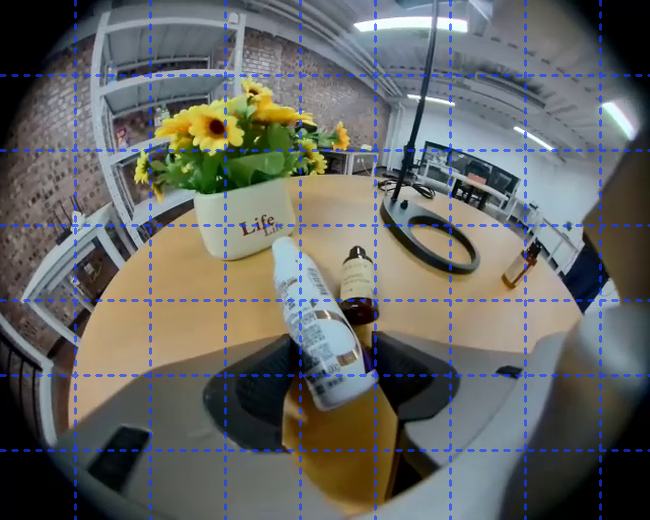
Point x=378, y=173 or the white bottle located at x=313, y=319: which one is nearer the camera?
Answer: the white bottle located at x=313, y=319
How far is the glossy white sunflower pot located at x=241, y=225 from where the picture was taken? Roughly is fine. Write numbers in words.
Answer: one hundred fifty-three millimetres
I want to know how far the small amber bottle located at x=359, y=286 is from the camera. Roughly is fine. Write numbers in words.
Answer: one hundred eighteen millimetres
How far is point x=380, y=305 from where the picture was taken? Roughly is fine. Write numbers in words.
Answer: one hundred thirty-nine millimetres
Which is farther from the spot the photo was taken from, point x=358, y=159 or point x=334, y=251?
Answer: point x=358, y=159
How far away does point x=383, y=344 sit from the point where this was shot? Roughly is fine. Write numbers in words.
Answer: seventy-nine millimetres
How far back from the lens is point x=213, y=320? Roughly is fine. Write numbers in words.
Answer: one hundred thirteen millimetres
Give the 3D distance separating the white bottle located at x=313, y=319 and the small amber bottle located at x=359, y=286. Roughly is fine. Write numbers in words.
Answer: forty-seven millimetres
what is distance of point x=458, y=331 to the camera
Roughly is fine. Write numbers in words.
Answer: one hundred fifteen millimetres
